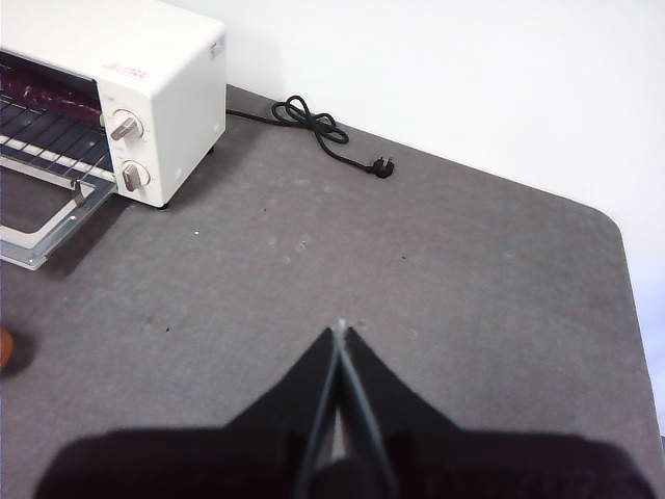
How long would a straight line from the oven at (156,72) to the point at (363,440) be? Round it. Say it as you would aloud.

Fifty-four centimetres.

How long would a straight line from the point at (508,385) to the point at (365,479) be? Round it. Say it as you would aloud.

Fifty-seven centimetres.

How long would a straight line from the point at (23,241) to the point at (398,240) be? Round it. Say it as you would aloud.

Forty-nine centimetres.

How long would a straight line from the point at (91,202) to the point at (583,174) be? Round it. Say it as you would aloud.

Eighty-one centimetres.

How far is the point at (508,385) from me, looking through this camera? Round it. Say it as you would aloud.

Sixty centimetres.

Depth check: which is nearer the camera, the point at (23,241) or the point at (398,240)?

The point at (23,241).

